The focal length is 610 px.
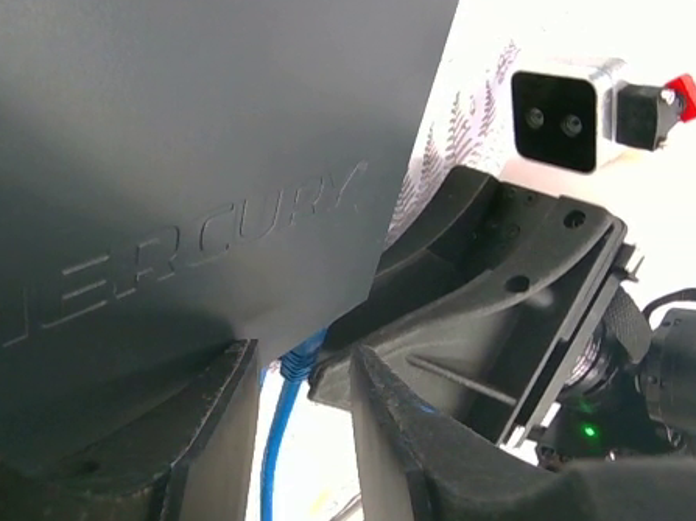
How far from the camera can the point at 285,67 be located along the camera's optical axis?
0.367 ft

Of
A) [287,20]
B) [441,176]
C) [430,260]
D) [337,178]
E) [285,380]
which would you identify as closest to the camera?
[287,20]

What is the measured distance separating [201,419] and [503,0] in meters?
0.217

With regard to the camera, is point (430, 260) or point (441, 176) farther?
point (441, 176)

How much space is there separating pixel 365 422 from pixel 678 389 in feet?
0.711

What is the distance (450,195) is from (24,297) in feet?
0.665

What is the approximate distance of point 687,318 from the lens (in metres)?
0.282

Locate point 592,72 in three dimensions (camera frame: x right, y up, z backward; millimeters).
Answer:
(93, 72, -240)

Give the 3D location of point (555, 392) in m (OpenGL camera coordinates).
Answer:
(0.079, -0.051, -0.238)

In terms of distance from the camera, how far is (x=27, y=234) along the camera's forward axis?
8.1cm

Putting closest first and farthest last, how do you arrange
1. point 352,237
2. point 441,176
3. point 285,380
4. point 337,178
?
point 337,178 → point 352,237 → point 285,380 → point 441,176

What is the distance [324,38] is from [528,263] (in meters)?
0.130

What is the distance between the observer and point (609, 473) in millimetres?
34

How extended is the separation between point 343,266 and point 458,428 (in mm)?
88

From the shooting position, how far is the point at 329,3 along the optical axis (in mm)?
114

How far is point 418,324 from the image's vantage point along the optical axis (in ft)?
0.675

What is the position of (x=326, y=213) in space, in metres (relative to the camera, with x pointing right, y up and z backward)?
(-0.006, 0.011, -0.151)

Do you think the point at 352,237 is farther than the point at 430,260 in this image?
No

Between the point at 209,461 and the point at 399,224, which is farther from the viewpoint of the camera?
the point at 399,224

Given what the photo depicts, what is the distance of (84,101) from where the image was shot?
80 millimetres

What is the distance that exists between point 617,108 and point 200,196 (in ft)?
0.641

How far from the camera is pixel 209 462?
0.254 ft

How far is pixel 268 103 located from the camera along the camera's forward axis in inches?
4.43
